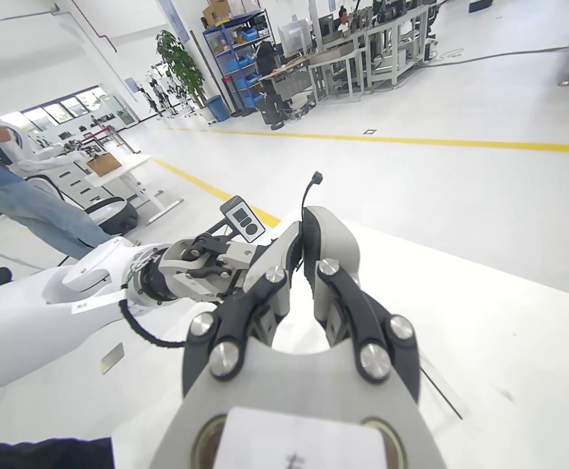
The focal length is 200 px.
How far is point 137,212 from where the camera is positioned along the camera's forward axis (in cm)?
243.5

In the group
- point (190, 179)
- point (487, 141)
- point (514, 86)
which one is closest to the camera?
point (487, 141)

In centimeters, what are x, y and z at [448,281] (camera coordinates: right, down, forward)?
(26.4, 11.2, 35.6)

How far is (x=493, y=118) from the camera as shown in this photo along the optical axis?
1.816 m

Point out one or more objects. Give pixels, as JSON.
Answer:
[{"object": "zip tie", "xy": [316, 178]}]

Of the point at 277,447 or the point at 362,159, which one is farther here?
the point at 362,159

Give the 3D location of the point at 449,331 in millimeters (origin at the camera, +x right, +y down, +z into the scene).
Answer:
(228, 173, 305)

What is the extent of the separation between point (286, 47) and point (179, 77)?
274.2cm

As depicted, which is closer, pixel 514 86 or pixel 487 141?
pixel 487 141

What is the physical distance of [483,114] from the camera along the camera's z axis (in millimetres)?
1906

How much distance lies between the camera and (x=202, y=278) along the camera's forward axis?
0.616ft

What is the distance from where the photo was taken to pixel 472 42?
333.8cm

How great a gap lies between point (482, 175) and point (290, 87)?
11.154ft

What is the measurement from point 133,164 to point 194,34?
359.2cm

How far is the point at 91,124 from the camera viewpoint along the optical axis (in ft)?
15.436

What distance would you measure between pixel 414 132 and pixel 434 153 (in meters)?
0.461

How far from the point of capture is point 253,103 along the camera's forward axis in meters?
4.587

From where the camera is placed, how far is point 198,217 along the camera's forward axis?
2127 millimetres
